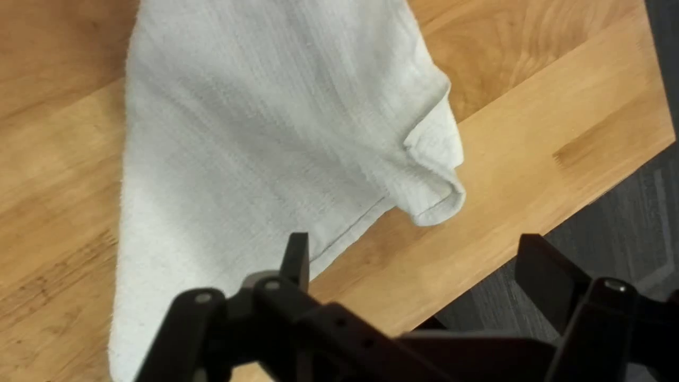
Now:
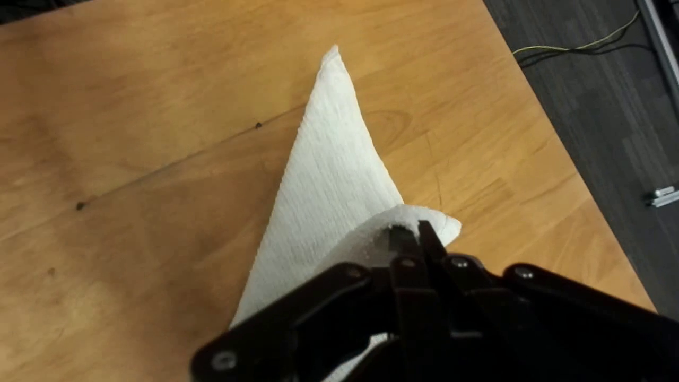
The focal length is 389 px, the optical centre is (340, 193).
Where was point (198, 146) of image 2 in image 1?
out of view
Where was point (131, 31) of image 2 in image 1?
out of view
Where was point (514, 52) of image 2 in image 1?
out of view
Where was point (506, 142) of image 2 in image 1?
out of view
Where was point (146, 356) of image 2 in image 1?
[38, 47]
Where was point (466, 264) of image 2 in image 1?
on the gripper
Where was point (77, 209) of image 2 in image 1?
out of view
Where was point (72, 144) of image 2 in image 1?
out of view
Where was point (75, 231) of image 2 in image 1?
out of view
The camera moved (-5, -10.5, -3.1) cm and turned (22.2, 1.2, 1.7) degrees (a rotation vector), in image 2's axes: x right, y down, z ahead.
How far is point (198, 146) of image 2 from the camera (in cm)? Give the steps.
Same point in image 1: out of view, so can't triangulate
Depth ~ 31.2 cm
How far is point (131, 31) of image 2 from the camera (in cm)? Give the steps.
Same point in image 1: out of view, so can't triangulate
Depth ~ 30.8 cm
